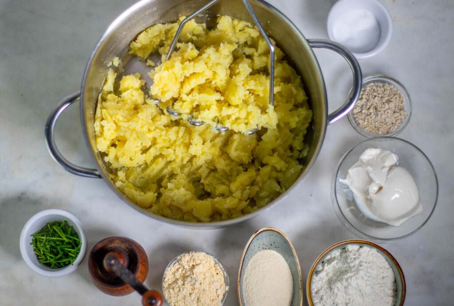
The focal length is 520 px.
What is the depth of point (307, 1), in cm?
63.6
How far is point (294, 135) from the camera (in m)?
0.58
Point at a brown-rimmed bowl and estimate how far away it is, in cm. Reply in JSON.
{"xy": [362, 244], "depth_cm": 57.4}
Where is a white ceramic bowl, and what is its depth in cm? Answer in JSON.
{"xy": [38, 226], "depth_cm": 57.5}
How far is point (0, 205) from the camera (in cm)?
60.8
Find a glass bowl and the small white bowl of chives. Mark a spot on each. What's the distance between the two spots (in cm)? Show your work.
Glass bowl: pixel (404, 161), depth ≈ 61.2 cm
Small white bowl of chives: pixel (53, 242), depth ≈ 57.1 cm
Difference in the image plane ≈ 40.7 cm
Depth difference = 61.2 - 57.1 = 4.1 cm
Total distance = √(difference in the image plane² + depth difference²) = √(40.7² + 4.1²) = 40.9 cm
